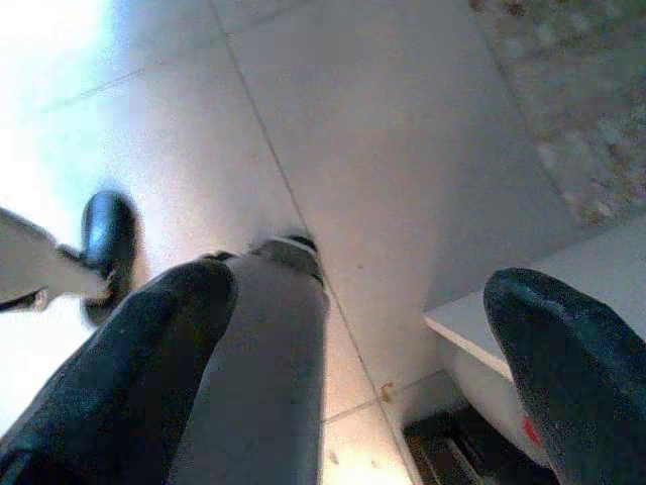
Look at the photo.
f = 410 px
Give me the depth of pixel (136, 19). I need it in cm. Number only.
58.9
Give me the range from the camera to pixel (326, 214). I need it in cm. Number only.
59.0
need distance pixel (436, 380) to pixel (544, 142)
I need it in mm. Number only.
384
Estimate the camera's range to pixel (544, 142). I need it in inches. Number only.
23.3
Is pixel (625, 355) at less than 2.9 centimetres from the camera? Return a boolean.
False
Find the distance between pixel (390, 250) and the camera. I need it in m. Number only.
0.591
